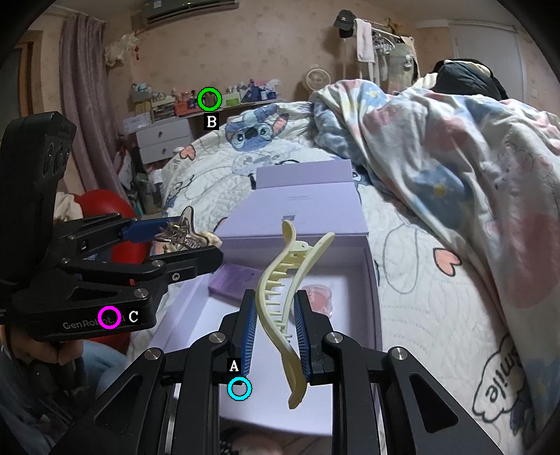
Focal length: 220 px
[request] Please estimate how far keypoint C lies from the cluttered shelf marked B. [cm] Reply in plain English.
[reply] A string stretched from keypoint C to the cluttered shelf marked B would measure 182.0 cm.
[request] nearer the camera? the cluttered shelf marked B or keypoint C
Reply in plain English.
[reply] Comparing how far the cluttered shelf marked B and keypoint C are from the camera, the nearer is keypoint C.
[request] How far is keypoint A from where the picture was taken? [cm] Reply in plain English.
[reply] The estimated depth of keypoint A from the camera is 18.4 cm.
